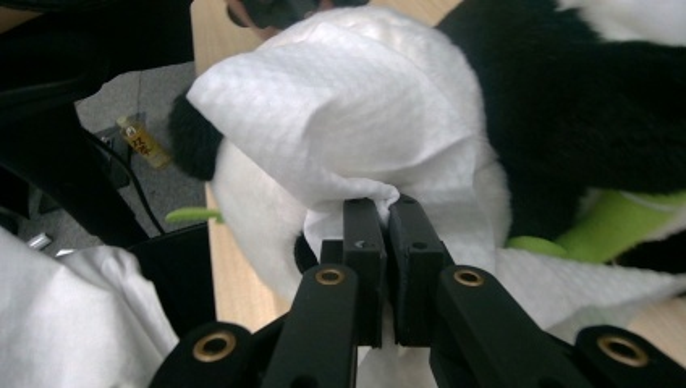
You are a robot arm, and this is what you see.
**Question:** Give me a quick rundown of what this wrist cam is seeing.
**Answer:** A black two-jaw gripper is over a black and white plush toy, apparently a panda, on a light wood surface, with a white cloth or wipe draped on the toy. More white material is at the lower left, and a dark chair or similar black object sits on the left over a grey floor. A small yellow item is lying on the floor.

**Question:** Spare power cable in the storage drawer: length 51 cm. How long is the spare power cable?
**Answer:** The spare power cable is 51 cm long.

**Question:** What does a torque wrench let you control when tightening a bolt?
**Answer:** The tightening torque applied

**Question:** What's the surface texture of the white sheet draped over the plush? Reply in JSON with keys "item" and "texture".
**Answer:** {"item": "white sheet", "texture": "finely embossed, with soft folds"}

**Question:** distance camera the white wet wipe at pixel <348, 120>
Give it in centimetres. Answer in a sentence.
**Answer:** The white wet wipe at pixel <348, 120> has a depth from the camera of 9.6 cm.

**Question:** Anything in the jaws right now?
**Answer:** Yes, the jaws are pinching a thin white cloth or wipe that lies over the plush toy.

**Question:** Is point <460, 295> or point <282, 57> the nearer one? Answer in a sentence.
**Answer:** Of point <460, 295> and point <282, 57>, nearest the camera position is point <460, 295>.

